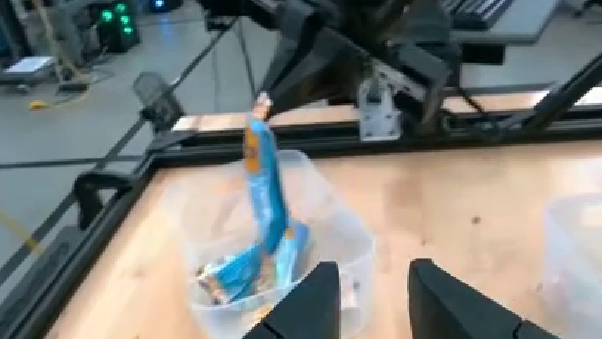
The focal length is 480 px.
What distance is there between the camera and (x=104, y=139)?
9.746 feet

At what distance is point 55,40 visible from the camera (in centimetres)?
418.7

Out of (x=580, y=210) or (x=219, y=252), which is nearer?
(x=580, y=210)

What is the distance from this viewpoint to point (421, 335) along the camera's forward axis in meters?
0.092

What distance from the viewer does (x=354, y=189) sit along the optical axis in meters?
0.559

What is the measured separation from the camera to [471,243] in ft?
1.472

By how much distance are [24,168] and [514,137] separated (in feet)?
9.195

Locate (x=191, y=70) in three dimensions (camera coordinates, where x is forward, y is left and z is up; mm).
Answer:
(3763, 841, 763)

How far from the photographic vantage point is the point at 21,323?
406 millimetres

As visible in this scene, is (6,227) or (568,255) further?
(6,227)

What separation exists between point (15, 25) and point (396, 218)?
4613 mm

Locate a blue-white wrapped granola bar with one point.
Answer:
[261,201]

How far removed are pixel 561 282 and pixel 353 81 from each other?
211mm

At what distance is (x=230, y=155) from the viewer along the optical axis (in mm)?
652

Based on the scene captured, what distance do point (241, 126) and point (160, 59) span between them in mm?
3924

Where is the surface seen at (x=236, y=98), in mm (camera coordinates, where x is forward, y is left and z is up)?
(3167, 414, 463)

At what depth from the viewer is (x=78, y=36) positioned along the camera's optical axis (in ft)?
14.286
